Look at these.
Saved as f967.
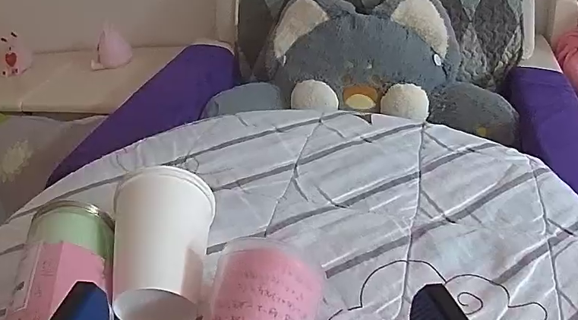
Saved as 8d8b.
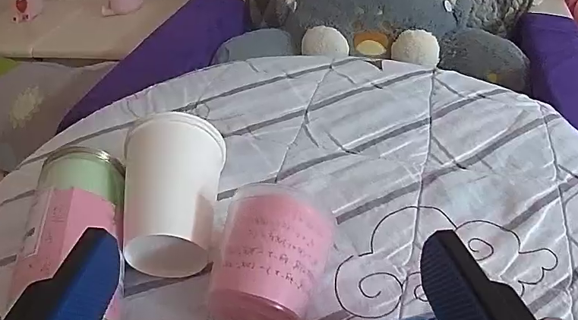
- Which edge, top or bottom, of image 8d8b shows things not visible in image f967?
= bottom
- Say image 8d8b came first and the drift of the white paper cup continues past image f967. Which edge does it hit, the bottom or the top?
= the bottom
